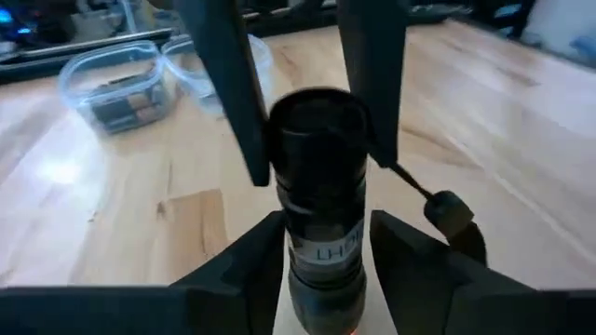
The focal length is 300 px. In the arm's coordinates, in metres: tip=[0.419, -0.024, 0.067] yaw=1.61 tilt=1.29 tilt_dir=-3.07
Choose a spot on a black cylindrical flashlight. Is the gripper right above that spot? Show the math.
Black cylindrical flashlight: at (318, 121)
Where the gripper would land: (328, 222)
Offset right in the picture ≈ 0.000 m
Offset up in the picture ≈ -0.005 m (as if seen from straight overhead; perspective puts the point's pixel above the landing spot)
Picture right, in the arm's axes = (cos(yaw), sin(yaw)) = (cos(1.61), sin(1.61)) = (-0.039, 0.999)
Picture up, in the arm's axes = (-sin(yaw), cos(yaw)) = (-0.999, -0.039)
Move = offset right × picture right + offset up × picture up = 0.000 × (-0.039, 0.999) + (-0.005) × (-0.999, -0.039) = (0.005, 0.000) m
Target = tip + move = (0.419, -0.024) + (0.005, 0.000) = (0.424, -0.024) m
Length of the move = √(0.005² + 0.000²) = 0.005 m
Lined up (within 0.02 m)? 0.005 < 0.02, so yes
